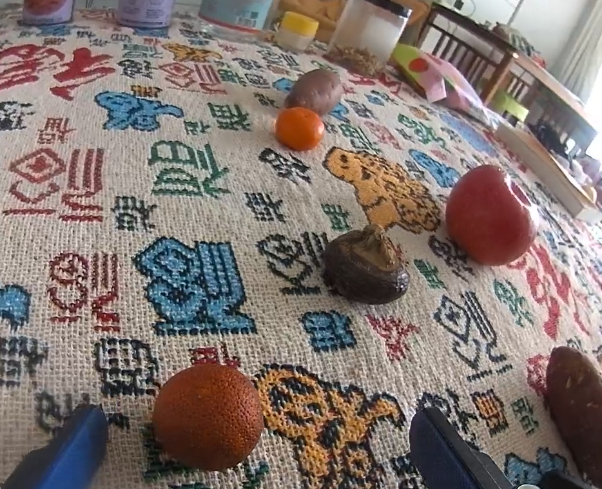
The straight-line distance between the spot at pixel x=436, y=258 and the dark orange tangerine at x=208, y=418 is 0.19 m.
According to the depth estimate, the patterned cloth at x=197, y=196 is 0.20 m from the camera.
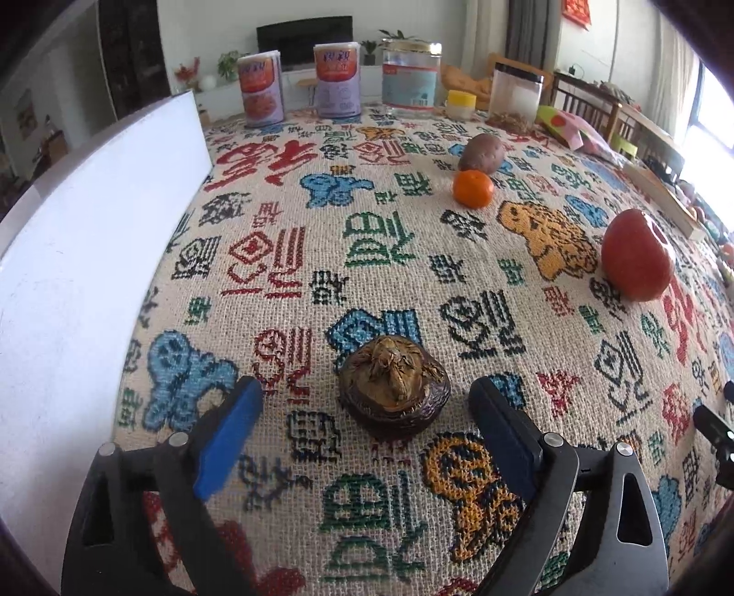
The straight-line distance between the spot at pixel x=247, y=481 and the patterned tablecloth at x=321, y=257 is 0.13 m.
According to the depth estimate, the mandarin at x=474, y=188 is 0.19 m from the camera.
